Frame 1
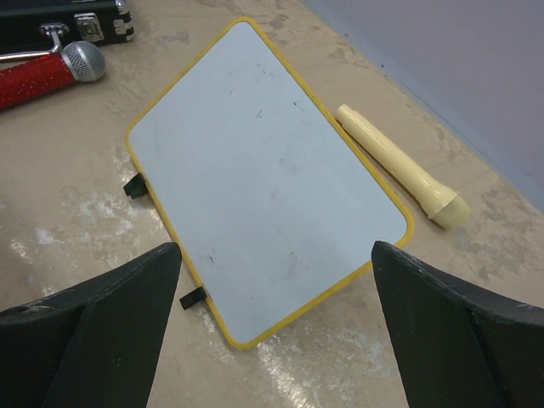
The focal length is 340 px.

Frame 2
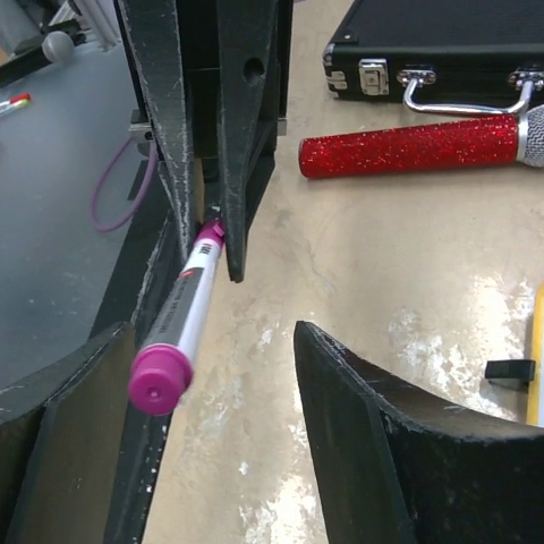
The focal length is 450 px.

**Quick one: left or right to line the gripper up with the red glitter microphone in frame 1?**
Left

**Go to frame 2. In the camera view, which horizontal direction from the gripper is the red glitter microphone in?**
Right

